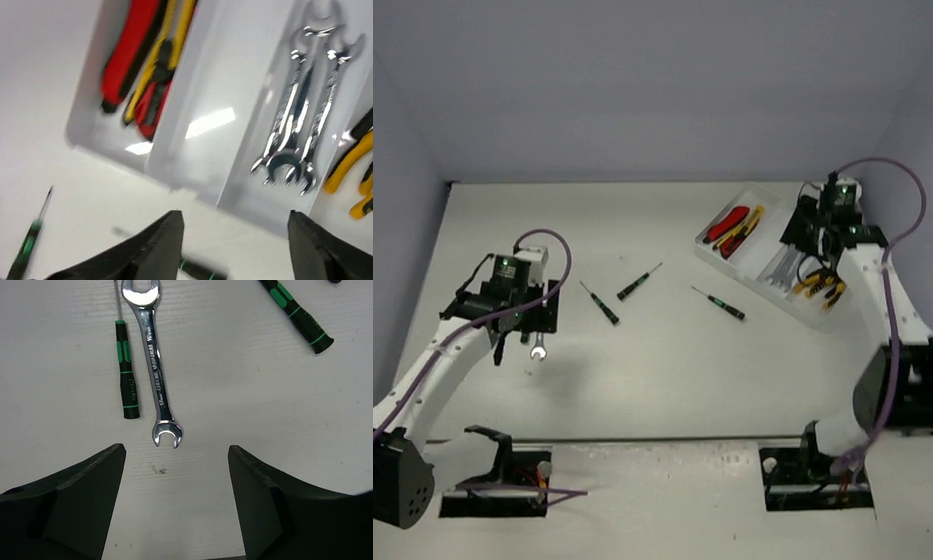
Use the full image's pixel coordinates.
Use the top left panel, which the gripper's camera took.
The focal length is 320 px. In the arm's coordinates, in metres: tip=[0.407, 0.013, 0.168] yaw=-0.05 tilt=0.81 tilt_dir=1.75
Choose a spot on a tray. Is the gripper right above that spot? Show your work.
Tray: pixel (279, 90)
Spot straight below the gripper: (278, 181)
Offset right in the picture ≈ 0.002 m
Offset up in the picture ≈ 0.088 m
Picture right, in the arm's axes = (cos(yaw), sin(yaw)) = (cos(-0.05), sin(-0.05)) = (0.999, -0.050)
Picture up, in the arm's axes = (-sin(yaw), cos(yaw)) = (0.050, 0.999)
Move = offset right * picture right + offset up * picture up = 0.002 * (0.999, -0.050) + 0.088 * (0.050, 0.999) = (0.006, 0.088) m
Target = tip + move = (0.407, 0.013) + (0.006, 0.088) = (0.413, 0.101) m
Distance to move = sqrt(0.006^2 + 0.088^2) = 0.088 m
Lined up (within 0.02 m)? 0.088 >= 0.02, so no
